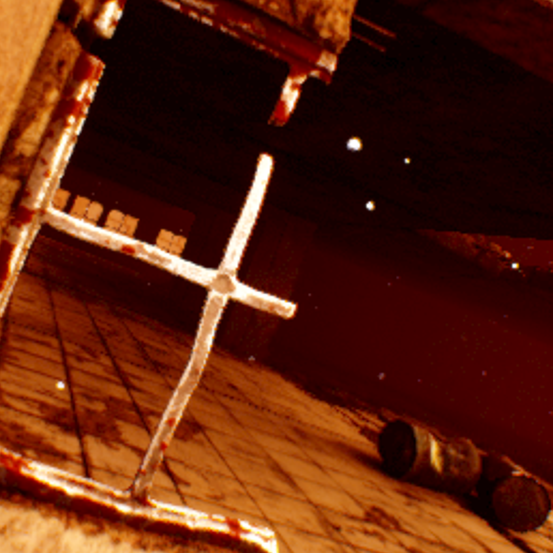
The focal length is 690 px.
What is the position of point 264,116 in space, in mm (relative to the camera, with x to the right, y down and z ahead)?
(-135, -1453, 6081)

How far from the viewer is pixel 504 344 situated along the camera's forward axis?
20664 millimetres

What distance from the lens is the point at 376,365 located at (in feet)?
63.3

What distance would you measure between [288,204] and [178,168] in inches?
80.3

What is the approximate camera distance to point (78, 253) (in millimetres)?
22245

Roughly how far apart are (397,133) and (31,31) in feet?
12.5

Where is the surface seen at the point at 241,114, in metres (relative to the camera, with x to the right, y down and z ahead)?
(-0.36, -1.54, 6.32)

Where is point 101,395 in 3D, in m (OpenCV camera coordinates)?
(-1.37, 0.90, 5.24)

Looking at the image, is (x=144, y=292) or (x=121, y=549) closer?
(x=121, y=549)

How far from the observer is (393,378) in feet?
64.1

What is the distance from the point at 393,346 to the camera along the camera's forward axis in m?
19.4

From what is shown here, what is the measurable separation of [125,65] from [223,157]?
3160 millimetres

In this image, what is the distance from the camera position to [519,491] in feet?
24.1

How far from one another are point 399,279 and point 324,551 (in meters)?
14.3

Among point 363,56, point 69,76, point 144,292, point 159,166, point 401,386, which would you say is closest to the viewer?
point 69,76

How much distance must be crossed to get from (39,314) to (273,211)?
5715 mm

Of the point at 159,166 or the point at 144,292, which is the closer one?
the point at 159,166

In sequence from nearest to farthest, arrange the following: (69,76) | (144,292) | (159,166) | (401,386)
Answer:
(69,76), (159,166), (144,292), (401,386)

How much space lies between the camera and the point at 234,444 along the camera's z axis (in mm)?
5485

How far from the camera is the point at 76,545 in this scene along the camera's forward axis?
203cm

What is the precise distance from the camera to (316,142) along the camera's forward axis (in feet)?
20.9

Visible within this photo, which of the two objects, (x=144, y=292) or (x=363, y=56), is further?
(x=144, y=292)

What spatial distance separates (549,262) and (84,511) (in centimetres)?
2060
